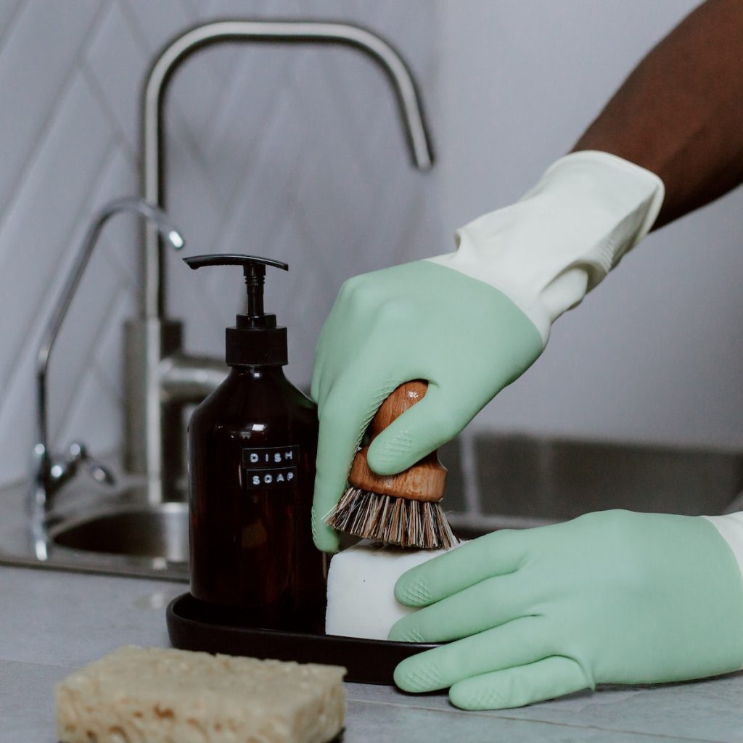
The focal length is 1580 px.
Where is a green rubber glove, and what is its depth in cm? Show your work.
Location: (466, 315)
Edges: (312, 512), (639, 167)
Size in pixels = √((639 - 312)² + (512 - 167)²) = 475 px
True size ≈ 27.2 cm
Depth = focal length · true size / size in pixels = 1580 · 27.2 / 475 = 90.5 cm
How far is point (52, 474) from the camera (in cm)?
117.6
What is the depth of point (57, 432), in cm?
130.3
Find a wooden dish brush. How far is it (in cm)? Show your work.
Location: (398, 493)
Edges: (395, 543), (401, 384)
Size in pixels = √((401 - 395)² + (543 - 384)²) = 159 px
True size ≈ 8.3 cm
Depth = focal length · true size / size in pixels = 1580 · 8.3 / 159 = 82.5 cm
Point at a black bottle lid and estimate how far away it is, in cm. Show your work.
Location: (253, 323)
Edges: (231, 253), (265, 365)
Size in pixels = √((265 - 231)² + (365 - 253)²) = 117 px
True size ≈ 6.2 cm
Depth = focal length · true size / size in pixels = 1580 · 6.2 / 117 = 83.7 cm
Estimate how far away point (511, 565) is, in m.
0.810
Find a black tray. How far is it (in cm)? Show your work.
Location: (287, 645)
Edges: (169, 625), (437, 645)
Size in pixels = √((437 - 169)² + (645 - 625)²) = 269 px
True size ≈ 13.7 cm
Depth = focal length · true size / size in pixels = 1580 · 13.7 / 269 = 80.5 cm
